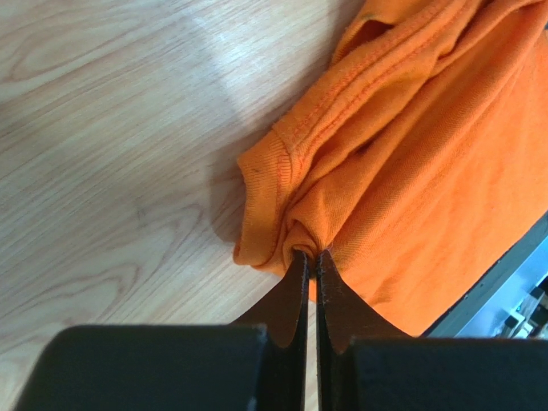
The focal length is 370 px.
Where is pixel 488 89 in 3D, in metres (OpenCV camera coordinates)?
(0.087, -0.047, 0.141)

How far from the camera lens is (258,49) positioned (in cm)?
11.5

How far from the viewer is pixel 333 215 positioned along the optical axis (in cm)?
13.9

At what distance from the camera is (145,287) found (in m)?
0.141

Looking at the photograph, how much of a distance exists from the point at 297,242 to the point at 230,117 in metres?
0.050

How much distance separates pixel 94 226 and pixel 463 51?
0.468ft

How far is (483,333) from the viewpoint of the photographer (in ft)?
2.468

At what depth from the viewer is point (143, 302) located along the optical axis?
14.4 cm

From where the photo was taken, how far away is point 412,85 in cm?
13.4

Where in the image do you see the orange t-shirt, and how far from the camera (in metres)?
[425,146], 0.144 metres

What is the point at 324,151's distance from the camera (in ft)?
0.447

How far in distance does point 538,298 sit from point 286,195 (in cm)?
102.1

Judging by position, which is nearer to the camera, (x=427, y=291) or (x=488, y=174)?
(x=488, y=174)

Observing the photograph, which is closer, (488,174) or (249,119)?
(249,119)

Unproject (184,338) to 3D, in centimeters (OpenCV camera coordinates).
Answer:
(-0.8, 1.2, 3.4)

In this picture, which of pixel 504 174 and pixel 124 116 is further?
pixel 504 174

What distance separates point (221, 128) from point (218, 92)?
0.039 feet

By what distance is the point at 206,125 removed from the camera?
0.119 meters
